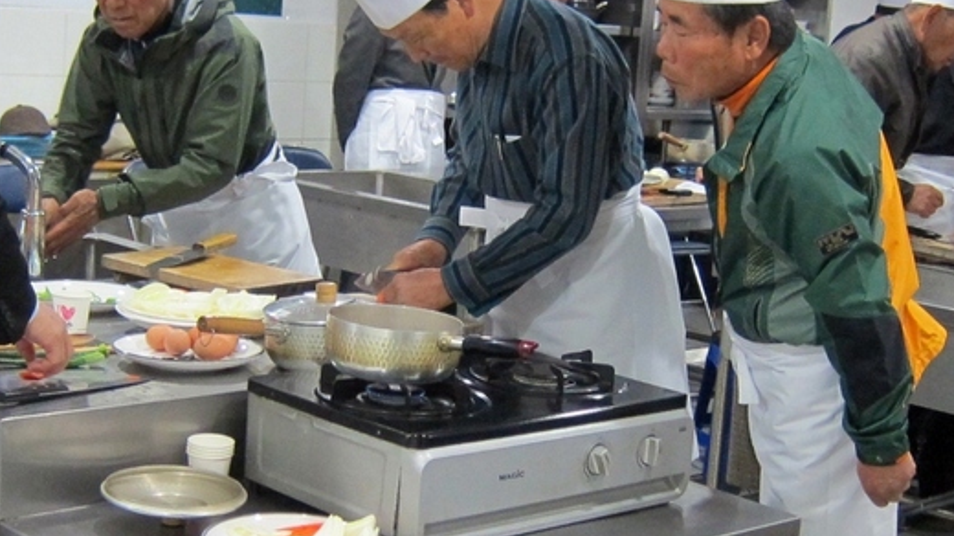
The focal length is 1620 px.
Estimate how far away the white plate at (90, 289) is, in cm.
274.4
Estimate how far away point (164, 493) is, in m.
2.072
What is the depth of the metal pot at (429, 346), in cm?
208.0
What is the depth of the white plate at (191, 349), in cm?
231.8
